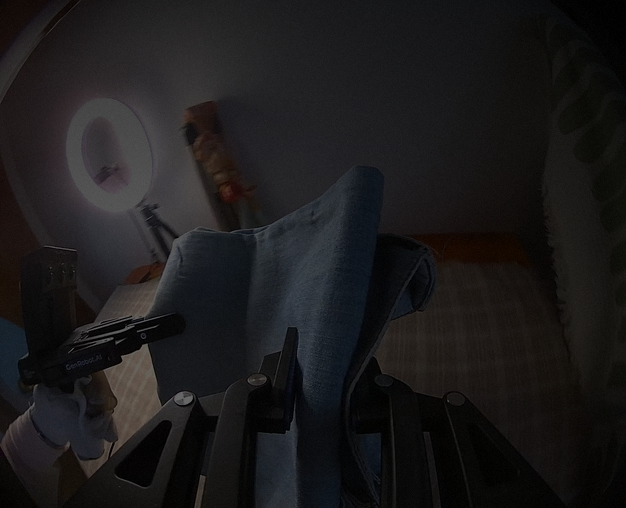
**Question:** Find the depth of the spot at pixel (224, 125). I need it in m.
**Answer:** About 0.319 meters.

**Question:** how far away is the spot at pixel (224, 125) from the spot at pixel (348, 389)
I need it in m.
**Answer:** About 0.397 meters.

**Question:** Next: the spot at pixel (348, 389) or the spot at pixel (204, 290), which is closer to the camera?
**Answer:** The spot at pixel (348, 389).

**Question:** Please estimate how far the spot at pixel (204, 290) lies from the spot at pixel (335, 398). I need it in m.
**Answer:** About 0.146 meters.

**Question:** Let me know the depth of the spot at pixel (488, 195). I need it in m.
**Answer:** About 0.321 meters.

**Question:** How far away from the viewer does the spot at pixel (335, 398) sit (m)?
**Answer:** About 0.081 meters.

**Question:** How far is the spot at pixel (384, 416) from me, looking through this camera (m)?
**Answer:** About 0.065 meters.

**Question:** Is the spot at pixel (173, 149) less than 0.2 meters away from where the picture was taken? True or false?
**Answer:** False.

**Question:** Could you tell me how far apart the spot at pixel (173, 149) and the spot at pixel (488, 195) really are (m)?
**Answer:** About 0.570 meters.

